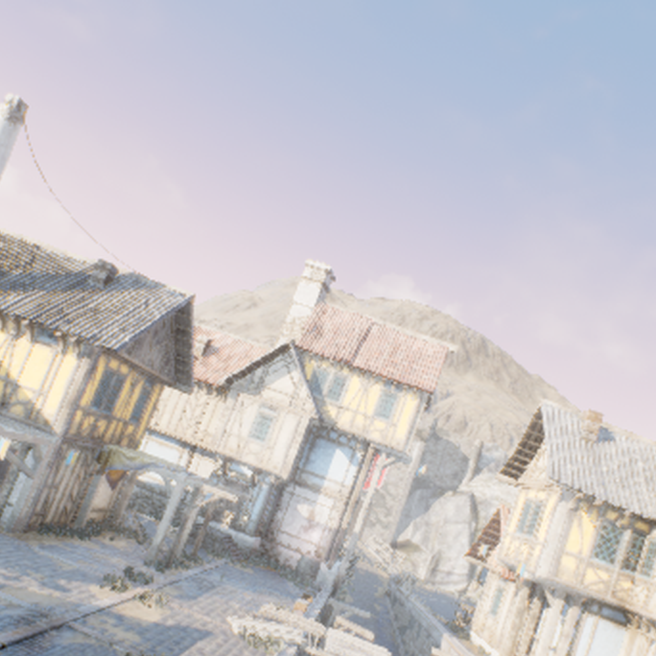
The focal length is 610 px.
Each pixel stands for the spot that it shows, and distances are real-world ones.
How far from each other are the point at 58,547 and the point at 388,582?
1094 inches

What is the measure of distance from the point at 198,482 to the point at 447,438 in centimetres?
4999

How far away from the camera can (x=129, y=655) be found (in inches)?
430

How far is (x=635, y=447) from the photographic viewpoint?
2182 centimetres

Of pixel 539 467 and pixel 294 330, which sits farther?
pixel 294 330

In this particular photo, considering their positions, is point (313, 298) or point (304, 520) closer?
point (304, 520)

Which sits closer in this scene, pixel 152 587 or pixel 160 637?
pixel 160 637

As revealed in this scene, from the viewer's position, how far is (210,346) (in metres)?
32.2

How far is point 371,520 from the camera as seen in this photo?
60581mm

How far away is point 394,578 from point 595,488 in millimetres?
21079

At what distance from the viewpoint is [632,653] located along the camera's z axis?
1845 cm

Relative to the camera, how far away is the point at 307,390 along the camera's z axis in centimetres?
2757

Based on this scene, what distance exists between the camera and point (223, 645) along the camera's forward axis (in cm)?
1362

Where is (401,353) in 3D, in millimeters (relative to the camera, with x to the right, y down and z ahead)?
(3612, 1468, 29921)

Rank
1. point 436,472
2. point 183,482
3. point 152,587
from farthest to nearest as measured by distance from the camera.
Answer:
1. point 436,472
2. point 183,482
3. point 152,587

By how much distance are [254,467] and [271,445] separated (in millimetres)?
1518

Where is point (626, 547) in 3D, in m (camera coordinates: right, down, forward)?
(9.82, 7.30, 19.24)

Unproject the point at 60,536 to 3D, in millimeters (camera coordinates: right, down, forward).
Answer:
(-8330, 6571, 18495)

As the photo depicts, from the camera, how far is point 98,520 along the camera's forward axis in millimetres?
21835

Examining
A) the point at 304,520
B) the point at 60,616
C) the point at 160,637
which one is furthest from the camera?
the point at 304,520

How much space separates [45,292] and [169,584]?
9.93m

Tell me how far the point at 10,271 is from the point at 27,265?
2.21ft

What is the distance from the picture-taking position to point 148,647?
11886 millimetres
